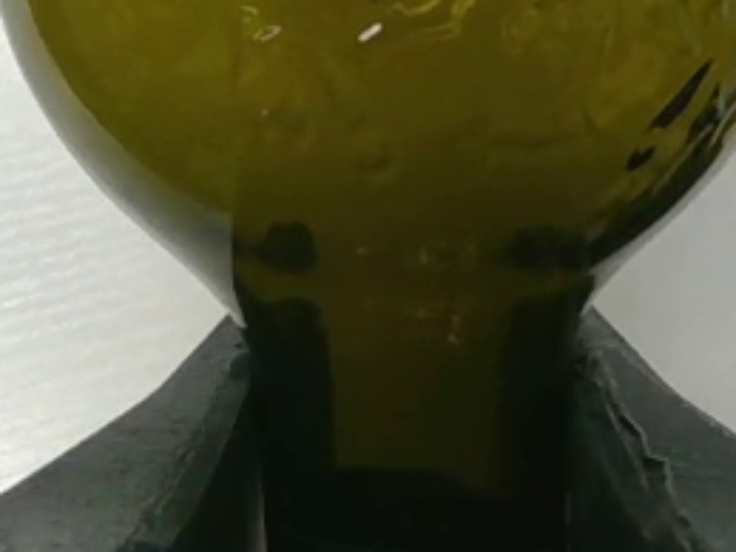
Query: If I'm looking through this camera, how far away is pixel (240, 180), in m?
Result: 0.104 m
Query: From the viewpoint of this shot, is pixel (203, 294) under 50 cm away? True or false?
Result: true
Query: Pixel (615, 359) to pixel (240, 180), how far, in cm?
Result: 4.0 cm
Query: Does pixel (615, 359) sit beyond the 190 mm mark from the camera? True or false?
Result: false
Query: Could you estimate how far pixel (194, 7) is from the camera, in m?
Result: 0.100 m
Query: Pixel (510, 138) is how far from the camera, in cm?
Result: 10.0 cm
